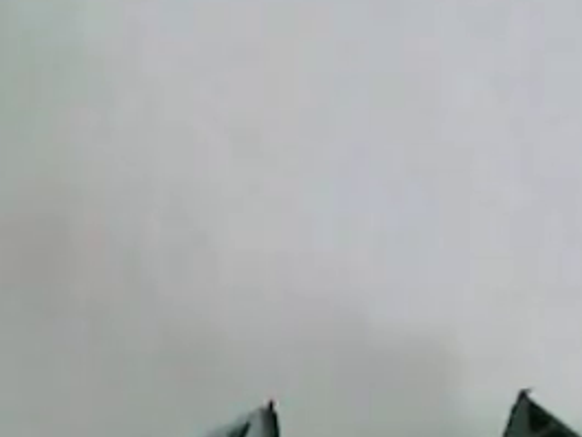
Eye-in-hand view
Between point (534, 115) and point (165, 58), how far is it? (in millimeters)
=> About 65 millimeters.
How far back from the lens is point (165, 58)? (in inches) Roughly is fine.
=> About 7 inches.
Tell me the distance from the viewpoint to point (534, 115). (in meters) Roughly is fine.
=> About 0.17 meters.
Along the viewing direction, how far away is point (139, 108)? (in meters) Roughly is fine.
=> About 0.18 meters.
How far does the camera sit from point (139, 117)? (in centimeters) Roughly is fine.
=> About 18 centimeters.
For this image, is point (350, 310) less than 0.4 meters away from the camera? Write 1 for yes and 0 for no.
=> 1
